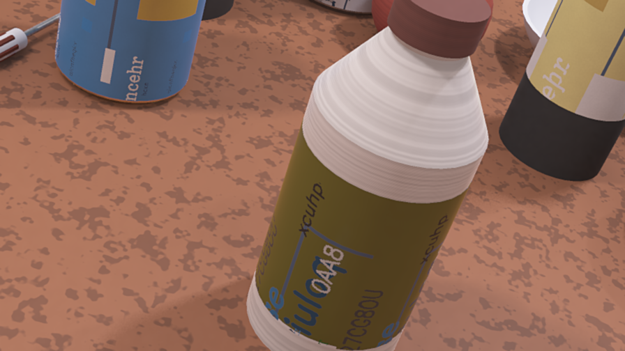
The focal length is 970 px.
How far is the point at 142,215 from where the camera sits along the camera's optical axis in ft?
1.328

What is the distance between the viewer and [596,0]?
0.465 metres

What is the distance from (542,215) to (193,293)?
0.642 feet

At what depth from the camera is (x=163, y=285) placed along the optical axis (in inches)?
14.78

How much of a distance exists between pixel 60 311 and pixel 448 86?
0.531ft

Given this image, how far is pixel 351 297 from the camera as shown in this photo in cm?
33.7

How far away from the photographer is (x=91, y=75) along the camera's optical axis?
0.452 metres

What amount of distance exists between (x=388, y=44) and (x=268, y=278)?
0.101 m

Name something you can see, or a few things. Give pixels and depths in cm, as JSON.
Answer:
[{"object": "bottle", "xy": [373, 184], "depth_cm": 30.9}]

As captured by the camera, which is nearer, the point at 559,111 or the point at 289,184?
the point at 289,184

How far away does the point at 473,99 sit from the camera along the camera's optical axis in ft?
1.028

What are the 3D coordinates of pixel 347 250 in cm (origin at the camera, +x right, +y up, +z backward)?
(1.2, -2.5, -32.5)

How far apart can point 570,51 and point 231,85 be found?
0.566ft

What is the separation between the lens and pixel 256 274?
1.212 ft

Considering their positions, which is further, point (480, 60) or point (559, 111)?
point (480, 60)

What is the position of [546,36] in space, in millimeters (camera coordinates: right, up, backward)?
(120, 72, -498)

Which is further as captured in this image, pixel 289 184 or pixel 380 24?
pixel 380 24

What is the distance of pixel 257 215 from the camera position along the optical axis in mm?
425
